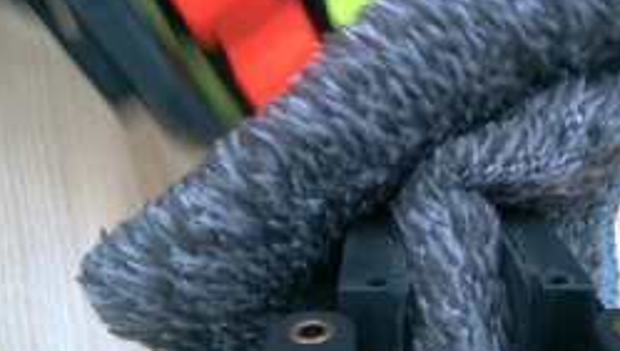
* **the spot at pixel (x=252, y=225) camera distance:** 84 mm
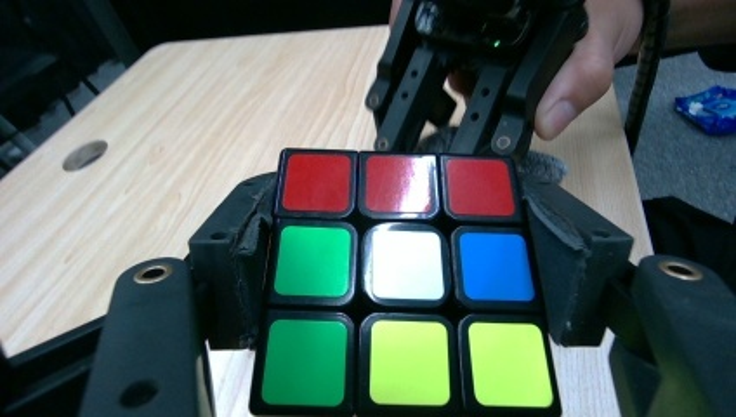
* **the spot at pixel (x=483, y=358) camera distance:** 73 mm
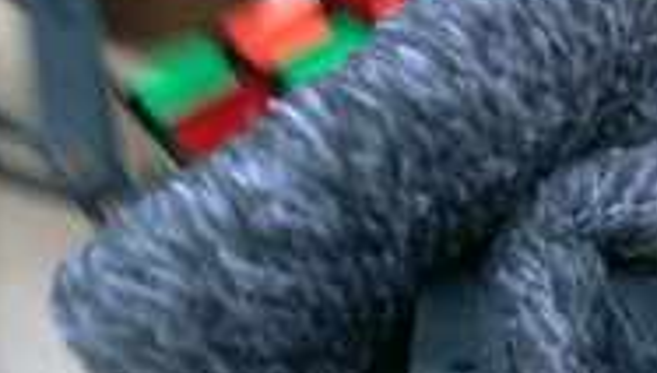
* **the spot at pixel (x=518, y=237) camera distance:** 88 mm
